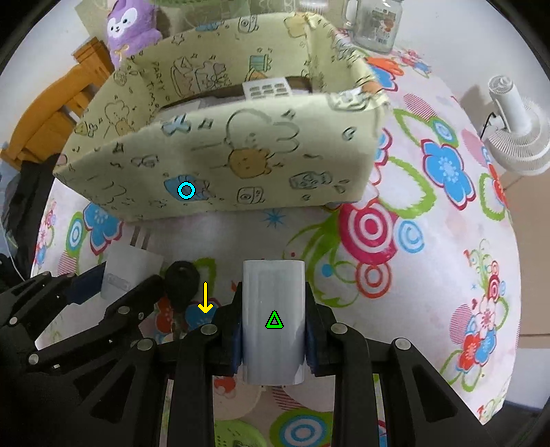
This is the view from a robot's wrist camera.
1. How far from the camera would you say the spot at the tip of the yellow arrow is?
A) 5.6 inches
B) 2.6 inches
A) 5.6 inches
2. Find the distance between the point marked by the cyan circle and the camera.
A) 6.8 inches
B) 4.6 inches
B) 4.6 inches
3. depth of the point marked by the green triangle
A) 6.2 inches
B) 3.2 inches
B) 3.2 inches
